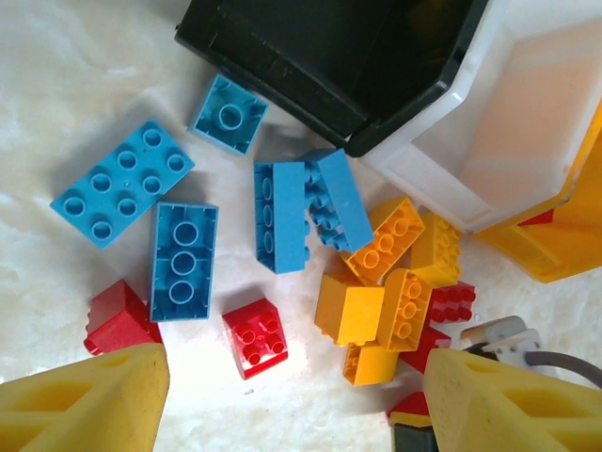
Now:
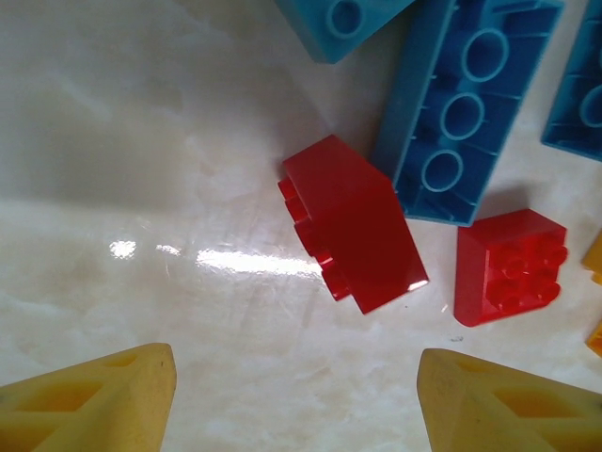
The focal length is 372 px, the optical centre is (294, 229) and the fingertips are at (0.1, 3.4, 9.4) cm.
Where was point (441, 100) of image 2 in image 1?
[169, 257]
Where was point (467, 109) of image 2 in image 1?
[186, 259]
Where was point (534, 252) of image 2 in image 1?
[260, 325]
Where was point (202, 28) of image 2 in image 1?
[27, 236]
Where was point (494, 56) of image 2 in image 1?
[193, 232]
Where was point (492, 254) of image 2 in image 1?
[234, 331]
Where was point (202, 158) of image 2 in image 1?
[36, 306]
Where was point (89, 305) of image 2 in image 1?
out of view
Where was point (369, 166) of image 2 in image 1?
[137, 295]
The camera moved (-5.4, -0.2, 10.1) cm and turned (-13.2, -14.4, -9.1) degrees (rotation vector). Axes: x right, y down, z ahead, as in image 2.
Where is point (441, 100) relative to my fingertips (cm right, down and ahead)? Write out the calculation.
In image 1: (169, 257)
Lens distortion: small
Without the rotation = (169, 257) rotated by (13.2, 14.4, 9.1) degrees = (270, 159)
Disparity in x = 270 - 441 = -171 px
Pixels from centre = 270 - 294 = -24 px
Depth = (focal length * move right - pixels from centre * move ahead) / disparity = (372 * (-5.4) - (-24) * 10.1) / (-171) = (-2008.8 - (-242.4)) / (-171) = -1766.4 / (-171) = 10.3 cm
Right of the camera = (x - centre x) * depth / focal length = (441 - 294) * 10.3 / 372 = 4.1 cm
Down from the camera = (y - centre y) * depth / focal length = (100 - 229) * 10.3 / 372 = -3.6 cm
From the fingertips = (right, down, depth) - fingertips = (4.1, -3.6, 10.3) - (0.1, 3.4, 9.4) = (4.0, -7.0, 0.9) cm
Would the fingertips close on that exact spot? no
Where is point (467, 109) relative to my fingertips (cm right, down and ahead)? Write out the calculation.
In image 1: (186, 259)
Lens distortion: small
Without the rotation = (186, 259) rotated by (13.2, 14.4, 9.1) degrees = (285, 163)
Disparity in x = 285 - 467 = -182 px
Pixels from centre = 285 - 294 = -9 px
Depth = (focal length * move right - pixels from centre * move ahead) / disparity = (372 * (-5.4) - (-9) * 10.1) / (-182) = (-2008.8 - (-90.9)) / (-182) = -1917.9 / (-182) = 10.5 cm
Right of the camera = (x - centre x) * depth / focal length = (467 - 294) * 10.5 / 372 = 4.9 cm
Down from the camera = (y - centre y) * depth / focal length = (109 - 229) * 10.5 / 372 = -3.4 cm
From the fingertips = (right, down, depth) - fingertips = (4.9, -3.4, 10.5) - (0.1, 3.4, 9.4) = (4.8, -6.8, 1.1) cm
Would the fingertips close on that exact spot? no
